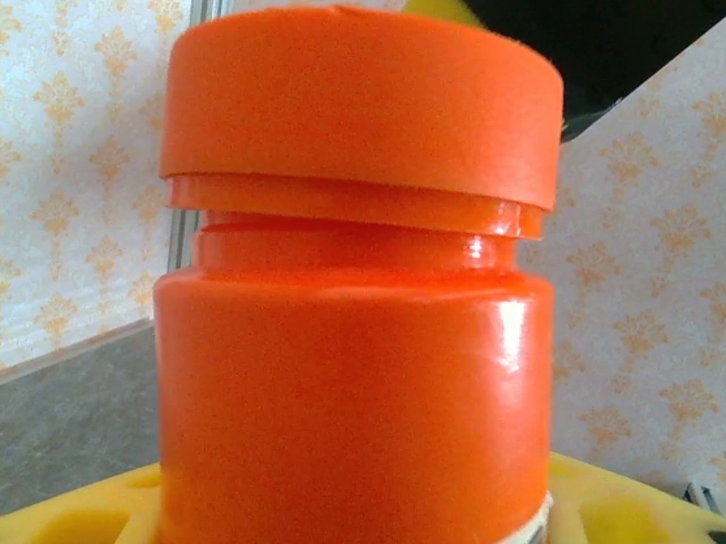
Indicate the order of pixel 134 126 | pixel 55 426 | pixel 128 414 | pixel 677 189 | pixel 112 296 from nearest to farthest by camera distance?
pixel 55 426 < pixel 128 414 < pixel 677 189 < pixel 134 126 < pixel 112 296

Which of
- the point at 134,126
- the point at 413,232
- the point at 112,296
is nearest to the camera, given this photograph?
the point at 413,232

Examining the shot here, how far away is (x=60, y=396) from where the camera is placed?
1.683 ft

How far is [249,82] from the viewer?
49 millimetres

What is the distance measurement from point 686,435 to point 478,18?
61.7 cm

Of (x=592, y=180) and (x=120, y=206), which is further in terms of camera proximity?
(x=120, y=206)

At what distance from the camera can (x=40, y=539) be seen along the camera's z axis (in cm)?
6.0

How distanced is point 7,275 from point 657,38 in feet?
2.008

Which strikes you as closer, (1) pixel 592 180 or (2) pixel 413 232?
(2) pixel 413 232

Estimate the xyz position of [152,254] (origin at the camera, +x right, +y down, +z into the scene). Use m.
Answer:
(-0.306, -0.025, 0.737)

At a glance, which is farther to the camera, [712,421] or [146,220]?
[146,220]

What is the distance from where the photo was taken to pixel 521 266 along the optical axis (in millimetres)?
621

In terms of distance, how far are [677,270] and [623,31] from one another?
1.693ft

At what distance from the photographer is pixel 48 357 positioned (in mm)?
593

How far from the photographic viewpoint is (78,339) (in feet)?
2.124

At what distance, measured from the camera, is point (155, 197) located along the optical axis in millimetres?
710

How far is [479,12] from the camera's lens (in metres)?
0.145

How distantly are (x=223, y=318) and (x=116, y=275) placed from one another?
2.327 feet

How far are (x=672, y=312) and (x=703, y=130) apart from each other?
0.195m

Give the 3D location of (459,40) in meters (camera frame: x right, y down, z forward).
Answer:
(0.009, -0.022, 0.049)

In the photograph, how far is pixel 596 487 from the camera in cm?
6.9

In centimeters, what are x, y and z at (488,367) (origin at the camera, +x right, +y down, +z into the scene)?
(1.3, 1.0, 5.1)

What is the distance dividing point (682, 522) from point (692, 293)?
0.598 meters
